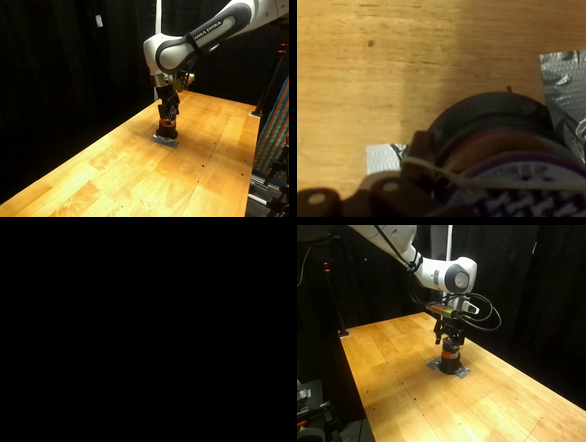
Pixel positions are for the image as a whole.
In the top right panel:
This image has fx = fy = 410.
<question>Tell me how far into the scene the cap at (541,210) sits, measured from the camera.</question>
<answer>139 mm</answer>
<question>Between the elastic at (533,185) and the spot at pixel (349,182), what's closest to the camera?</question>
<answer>the elastic at (533,185)</answer>
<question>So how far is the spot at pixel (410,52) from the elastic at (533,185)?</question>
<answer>146 mm</answer>
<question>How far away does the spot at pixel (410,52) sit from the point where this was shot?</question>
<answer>260 mm</answer>
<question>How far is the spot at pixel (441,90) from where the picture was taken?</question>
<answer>260 mm</answer>
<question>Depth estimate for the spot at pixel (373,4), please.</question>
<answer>260 mm</answer>
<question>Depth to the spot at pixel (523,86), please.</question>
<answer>253 mm</answer>
